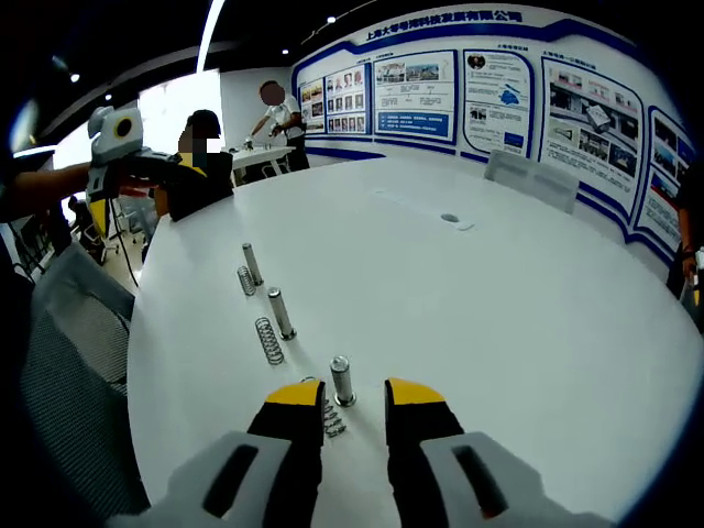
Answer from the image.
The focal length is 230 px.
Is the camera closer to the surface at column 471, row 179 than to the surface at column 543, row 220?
Nope.

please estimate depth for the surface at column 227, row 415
It's 0.5 ft away.

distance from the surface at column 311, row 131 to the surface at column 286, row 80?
Approximately 4.9 ft.

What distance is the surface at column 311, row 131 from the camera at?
Depth: 11.9 ft.

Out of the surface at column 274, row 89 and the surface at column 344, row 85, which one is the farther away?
The surface at column 344, row 85, I'd say.

